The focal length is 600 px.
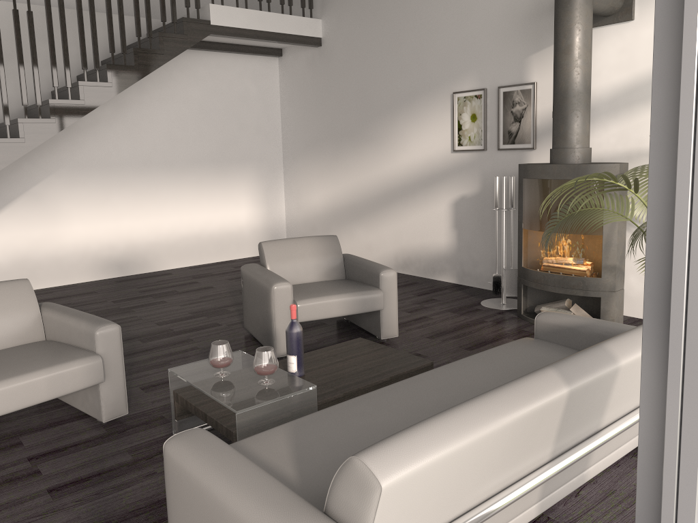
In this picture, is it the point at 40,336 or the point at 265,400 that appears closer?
the point at 265,400

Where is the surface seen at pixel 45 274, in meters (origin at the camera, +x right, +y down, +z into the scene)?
(-3.32, 0.40, 6.61)

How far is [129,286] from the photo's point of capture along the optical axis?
6.58m

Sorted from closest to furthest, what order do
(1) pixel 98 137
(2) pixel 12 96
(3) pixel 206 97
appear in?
(2) pixel 12 96, (1) pixel 98 137, (3) pixel 206 97

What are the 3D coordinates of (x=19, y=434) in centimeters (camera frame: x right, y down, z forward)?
(-168, 100, 307)

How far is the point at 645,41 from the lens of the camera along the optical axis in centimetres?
450

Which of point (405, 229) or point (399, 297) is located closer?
point (399, 297)

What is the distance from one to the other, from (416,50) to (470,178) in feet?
4.89

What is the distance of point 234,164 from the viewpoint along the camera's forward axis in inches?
313

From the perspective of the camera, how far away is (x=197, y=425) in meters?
3.07

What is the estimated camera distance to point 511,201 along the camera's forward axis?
5.14 m

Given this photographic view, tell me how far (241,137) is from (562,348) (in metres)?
5.95

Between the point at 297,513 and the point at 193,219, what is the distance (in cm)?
659

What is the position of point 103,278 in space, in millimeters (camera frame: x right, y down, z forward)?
(-2850, 465, 7006)

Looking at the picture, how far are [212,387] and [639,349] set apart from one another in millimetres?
1742

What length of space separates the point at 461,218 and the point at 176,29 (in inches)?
142

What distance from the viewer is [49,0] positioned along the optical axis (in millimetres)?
5510

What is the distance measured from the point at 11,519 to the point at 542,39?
4.94 meters

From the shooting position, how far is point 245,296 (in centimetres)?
456

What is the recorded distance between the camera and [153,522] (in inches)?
90.2

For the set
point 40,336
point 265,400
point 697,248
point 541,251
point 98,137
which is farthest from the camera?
point 98,137

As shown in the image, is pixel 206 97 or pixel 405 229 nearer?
pixel 405 229

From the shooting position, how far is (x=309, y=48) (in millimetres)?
7674
